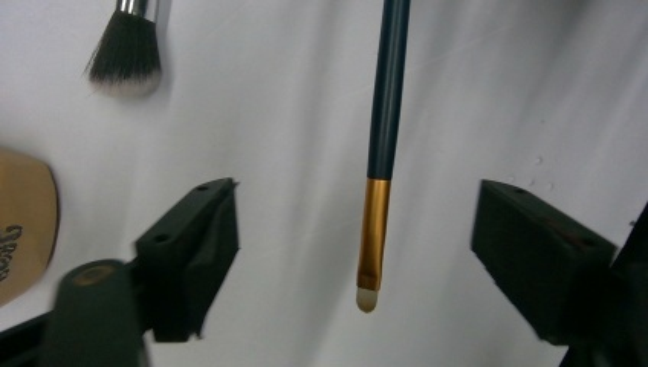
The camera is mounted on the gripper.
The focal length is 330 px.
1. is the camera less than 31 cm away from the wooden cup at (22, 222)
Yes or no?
Yes.
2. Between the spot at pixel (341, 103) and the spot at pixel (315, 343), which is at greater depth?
The spot at pixel (315, 343).
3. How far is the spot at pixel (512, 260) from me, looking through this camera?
~8.3 cm.
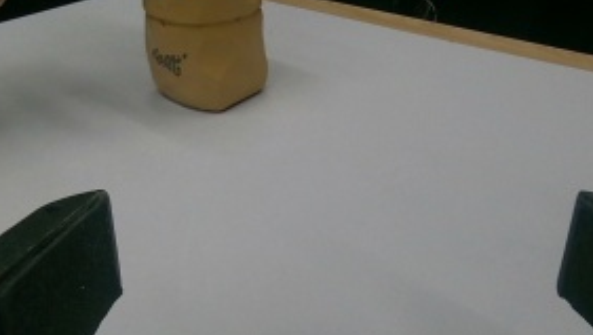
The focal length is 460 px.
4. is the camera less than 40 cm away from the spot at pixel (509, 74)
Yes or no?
Yes.
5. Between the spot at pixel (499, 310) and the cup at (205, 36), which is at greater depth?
The cup at (205, 36).
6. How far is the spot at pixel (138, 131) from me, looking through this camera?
~29.1 cm.
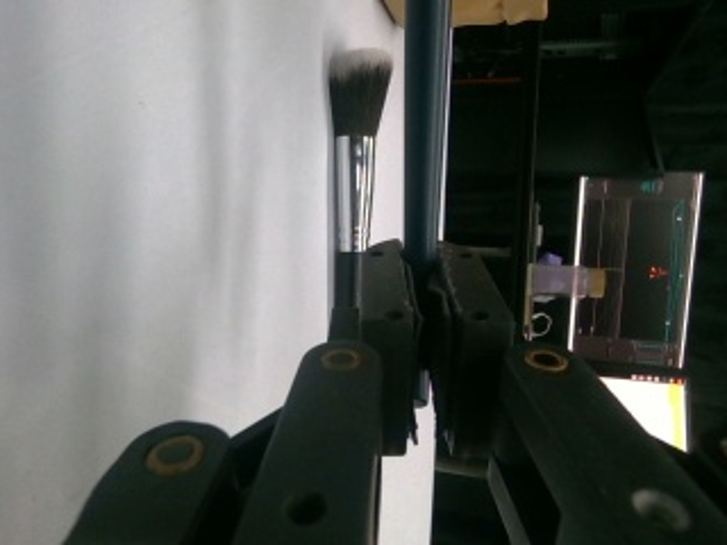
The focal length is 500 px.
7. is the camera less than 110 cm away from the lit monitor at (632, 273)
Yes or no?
No.
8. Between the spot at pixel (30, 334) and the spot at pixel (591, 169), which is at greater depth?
The spot at pixel (591, 169).
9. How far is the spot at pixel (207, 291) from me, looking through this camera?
~12.8 cm.
